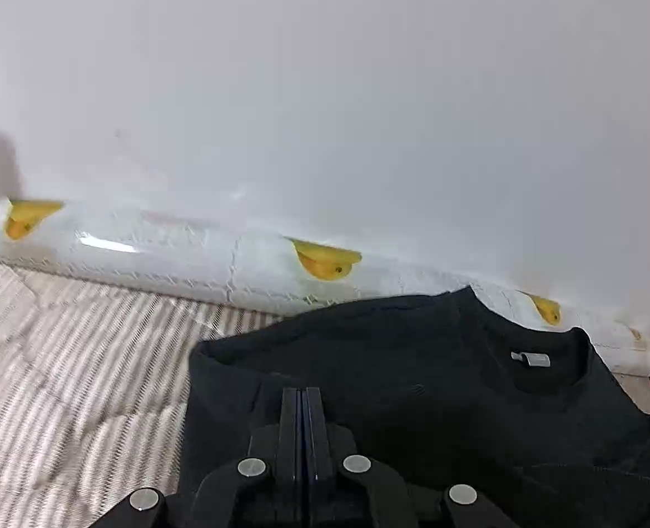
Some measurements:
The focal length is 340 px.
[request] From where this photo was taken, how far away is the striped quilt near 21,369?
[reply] Around 13.9 cm.
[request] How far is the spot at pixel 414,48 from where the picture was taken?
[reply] Around 21.5 cm.
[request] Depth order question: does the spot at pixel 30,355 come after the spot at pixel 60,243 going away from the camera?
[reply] No.
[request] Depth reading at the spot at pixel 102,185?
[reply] Around 25.2 cm.
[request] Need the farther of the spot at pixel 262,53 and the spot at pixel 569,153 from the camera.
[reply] The spot at pixel 569,153.
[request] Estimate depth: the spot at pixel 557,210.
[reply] Around 28.1 cm.
